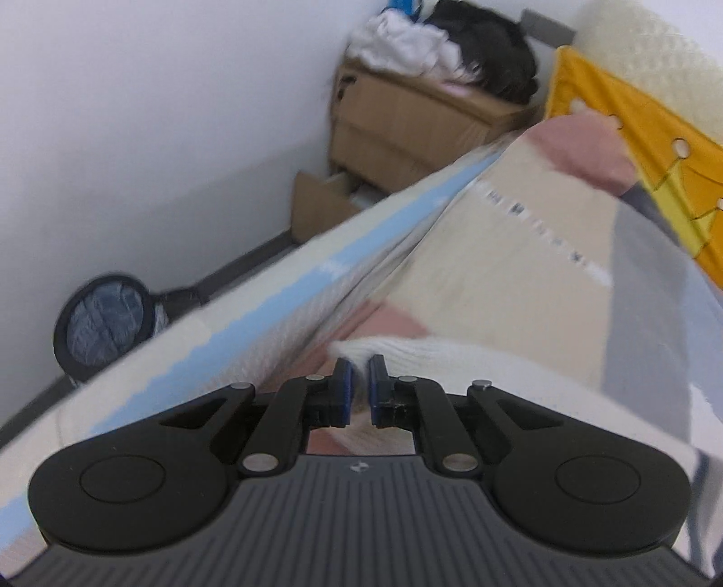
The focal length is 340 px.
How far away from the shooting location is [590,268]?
12.95 inches

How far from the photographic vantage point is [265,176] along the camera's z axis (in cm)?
86.8

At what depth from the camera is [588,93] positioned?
0.578 m

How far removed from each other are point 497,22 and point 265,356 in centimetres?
105.3

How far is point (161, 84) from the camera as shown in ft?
1.566

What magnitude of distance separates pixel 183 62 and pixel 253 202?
45.9cm

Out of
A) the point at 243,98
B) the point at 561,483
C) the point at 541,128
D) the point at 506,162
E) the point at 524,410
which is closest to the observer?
the point at 561,483

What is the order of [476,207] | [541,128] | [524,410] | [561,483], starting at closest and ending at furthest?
[561,483] → [524,410] → [476,207] → [541,128]

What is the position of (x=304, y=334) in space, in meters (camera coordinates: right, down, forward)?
(-0.037, 0.030, 0.210)

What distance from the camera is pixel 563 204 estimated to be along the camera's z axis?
41.1cm

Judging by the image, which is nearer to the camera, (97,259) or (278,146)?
(97,259)

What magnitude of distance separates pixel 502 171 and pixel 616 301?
0.758 ft

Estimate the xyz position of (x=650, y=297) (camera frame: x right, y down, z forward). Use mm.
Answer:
(381, 15, 334)

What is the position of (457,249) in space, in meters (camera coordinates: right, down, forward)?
(0.081, -0.032, 0.287)

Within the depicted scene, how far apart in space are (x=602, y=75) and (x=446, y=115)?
43.6cm

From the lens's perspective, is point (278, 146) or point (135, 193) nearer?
point (135, 193)

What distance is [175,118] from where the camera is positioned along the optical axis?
1.819 ft

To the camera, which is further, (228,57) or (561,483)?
(228,57)

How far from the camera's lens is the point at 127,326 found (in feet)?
1.706

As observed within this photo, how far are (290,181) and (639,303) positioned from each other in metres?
0.907

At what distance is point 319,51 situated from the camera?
2.308 ft

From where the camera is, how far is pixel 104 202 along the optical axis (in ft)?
1.727

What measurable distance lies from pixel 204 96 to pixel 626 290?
806 mm
